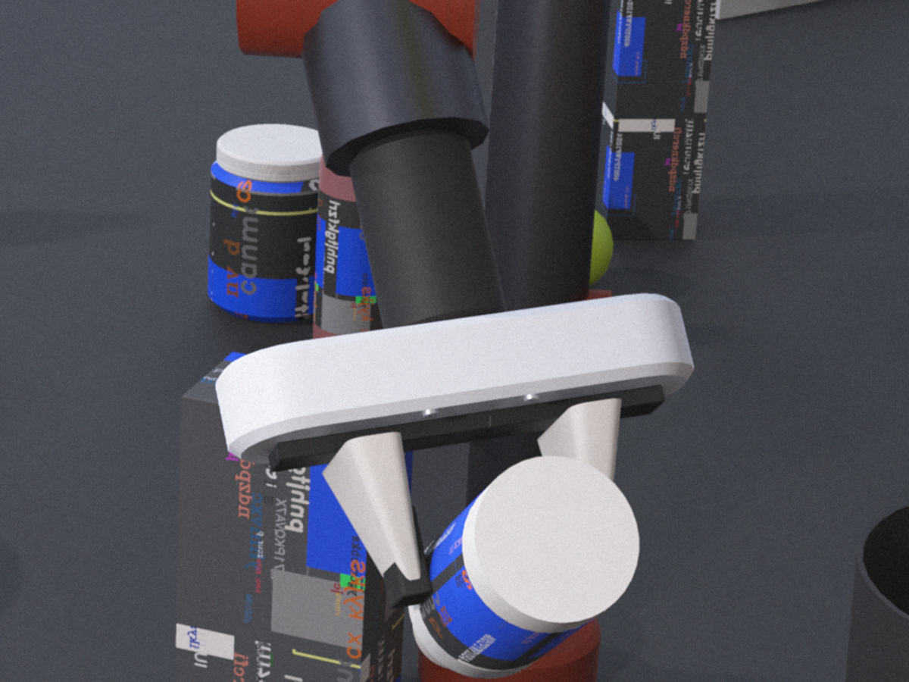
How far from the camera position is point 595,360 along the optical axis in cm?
97.0

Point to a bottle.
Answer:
(525, 567)

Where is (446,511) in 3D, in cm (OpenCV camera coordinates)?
(-0.5, 10.0, 177.9)

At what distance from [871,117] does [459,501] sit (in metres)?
0.85

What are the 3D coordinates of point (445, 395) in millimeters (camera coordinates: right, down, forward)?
(-3, 17, 955)

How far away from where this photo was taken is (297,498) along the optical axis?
58.26 inches

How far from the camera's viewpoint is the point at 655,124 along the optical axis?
218.8 cm

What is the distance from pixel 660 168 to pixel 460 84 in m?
1.22

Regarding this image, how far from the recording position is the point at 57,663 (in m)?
1.58

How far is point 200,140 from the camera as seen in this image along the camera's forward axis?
2.38 meters

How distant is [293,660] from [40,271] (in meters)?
0.65

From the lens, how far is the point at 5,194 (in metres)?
2.24

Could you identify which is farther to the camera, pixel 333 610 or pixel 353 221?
pixel 353 221

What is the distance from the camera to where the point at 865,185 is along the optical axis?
236.3cm

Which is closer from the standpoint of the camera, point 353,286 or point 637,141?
point 353,286

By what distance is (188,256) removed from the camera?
2.14 meters

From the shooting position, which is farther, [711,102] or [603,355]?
[711,102]

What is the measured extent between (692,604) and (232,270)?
1.573ft
